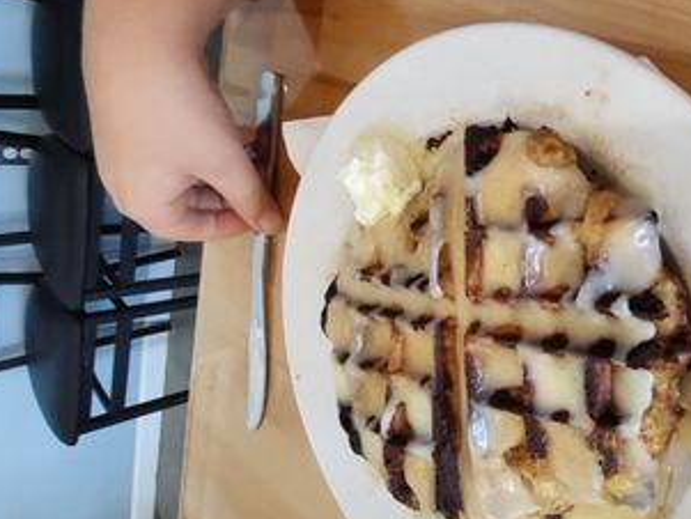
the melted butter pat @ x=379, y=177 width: 3.6 centimeters
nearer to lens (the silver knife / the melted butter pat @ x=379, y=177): The melted butter pat
